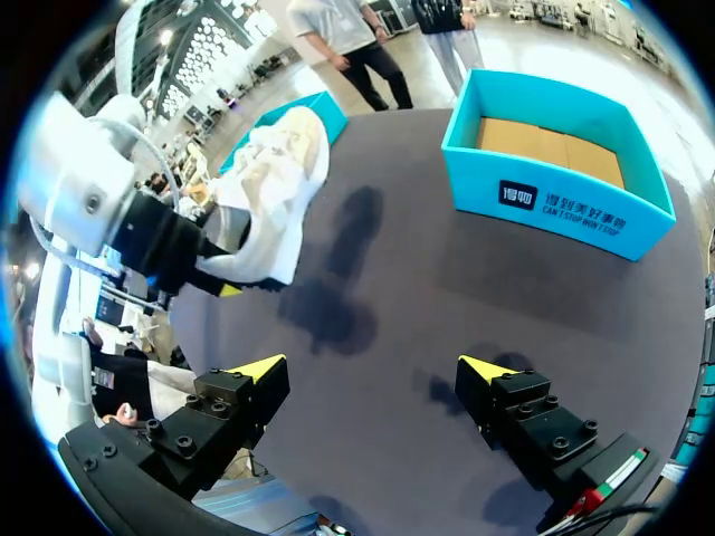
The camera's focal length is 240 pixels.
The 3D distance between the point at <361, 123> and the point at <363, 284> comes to 0.511 meters.
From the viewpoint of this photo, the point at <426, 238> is 0.389 meters away.
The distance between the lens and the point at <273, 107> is 3.419 meters.
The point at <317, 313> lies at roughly 0.427 meters from the camera.
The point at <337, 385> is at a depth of 0.361 meters.
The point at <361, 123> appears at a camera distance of 0.603 meters.
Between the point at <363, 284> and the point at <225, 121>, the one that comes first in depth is the point at <363, 284>.
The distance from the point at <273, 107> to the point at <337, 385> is 4.975 meters.
